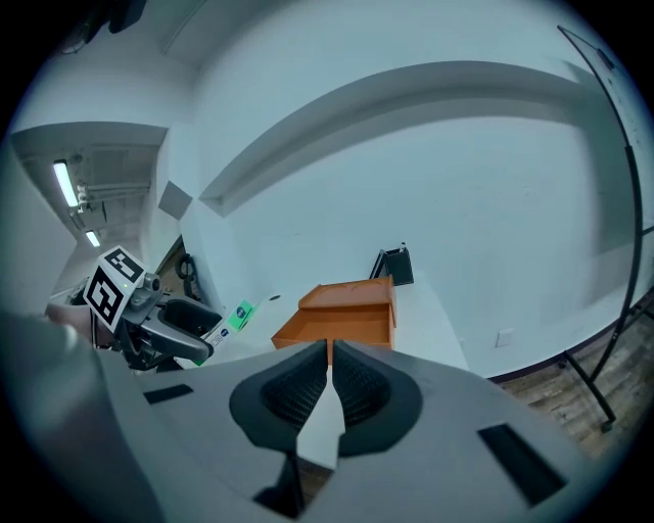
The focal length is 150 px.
Input: What's the distance from my viewpoint to the orange tray located at (345,313)?
Output: I'd say 39.0 cm.
Input: For this image, determine the depth of point (328,393).
Output: That's 20.2 cm.
Input: Point (195,322) and point (411,251): which is further from the camera?
Output: That would be point (411,251).
Input: Could you estimate how far point (420,179) is from the camera?
Output: I'd say 51.0 cm.
Input: what is distance between the orange tray located at (345,313) and point (291,314)
Output: Roughly 26.7 cm.
Input: quick check: point (396,293) or point (242,138) closer to cam?
Output: point (396,293)
Input: Work out how far point (291,314) is from the camera's viewpoint.
Output: Close to 56.9 cm.
Input: What's the distance between point (328,393) and point (242,138)?
Output: approx 101.1 cm
